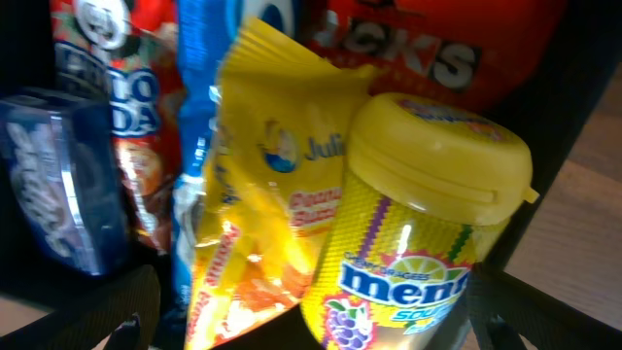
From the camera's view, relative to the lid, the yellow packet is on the left.
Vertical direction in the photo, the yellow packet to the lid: down.
